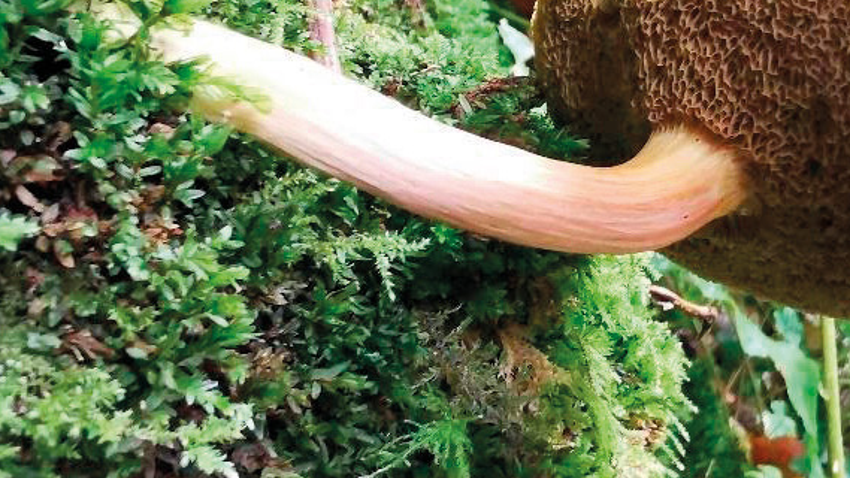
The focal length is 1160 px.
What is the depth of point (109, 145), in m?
0.121
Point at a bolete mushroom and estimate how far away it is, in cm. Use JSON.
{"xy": [699, 109], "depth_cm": 14.5}
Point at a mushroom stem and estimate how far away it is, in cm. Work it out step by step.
Location: (454, 156)
Edge pixels: (118, 26), (732, 209)
Size in pixels = √((732 − 118)² + (209 − 26)²) = 641 px
Actual size ≈ 7.4 cm
Depth = focal length × actual size ÷ size in pixels = 1160 × 7.4 ÷ 641 = 13.4 cm
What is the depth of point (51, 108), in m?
0.120
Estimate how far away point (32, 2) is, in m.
0.118
